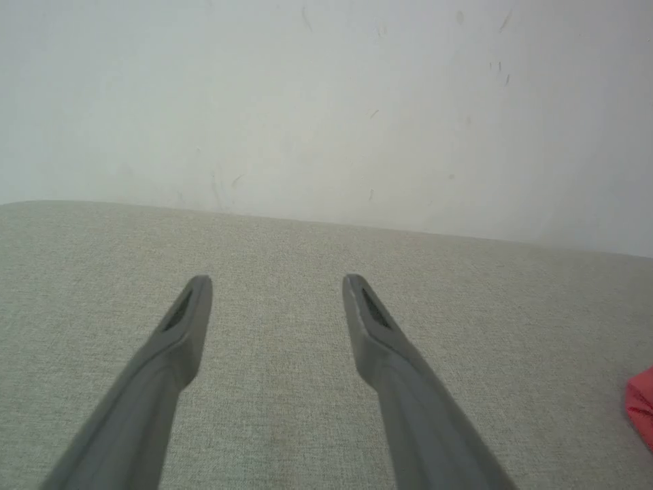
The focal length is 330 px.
Who's farther from the camera here, the surface at <404, 474> or the surface at <615, 339>?
=> The surface at <615, 339>
Tell me the distance from the camera to the surface at <307, 238>.
=> Roughly 39.2 centimeters
How far away does the surface at <488, 110> sit from the point where this was shot?
=> Roughly 53.3 centimeters
I want to know how far the surface at <650, 418> is from the camera.
=> Roughly 23.0 centimeters
Range to the surface at <195, 243>?
=> Roughly 34.7 centimeters
